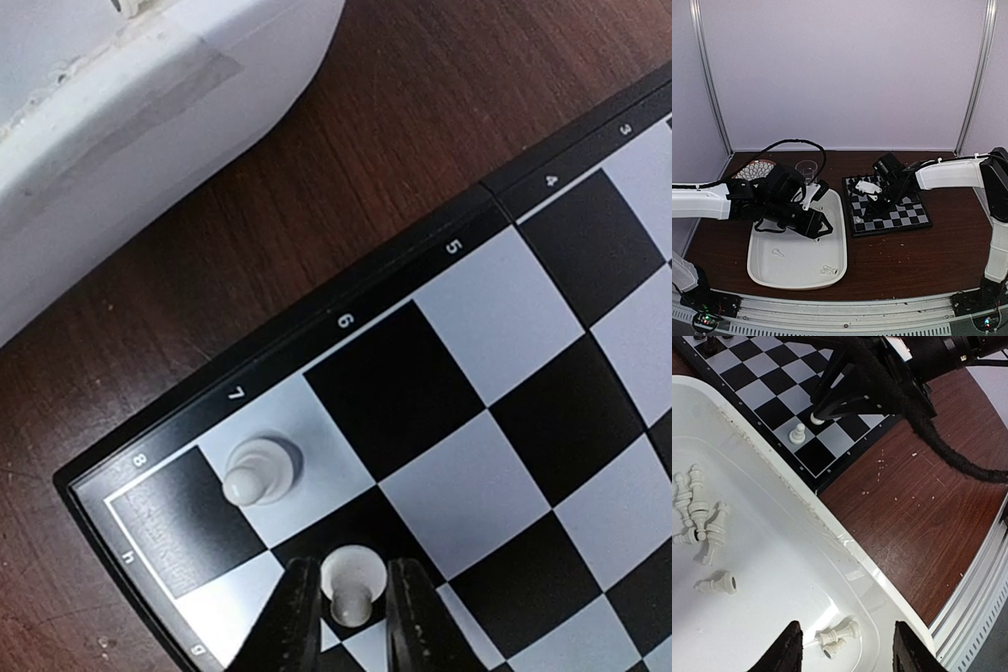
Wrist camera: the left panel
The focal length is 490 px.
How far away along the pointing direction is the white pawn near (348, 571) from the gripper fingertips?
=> 9 millimeters
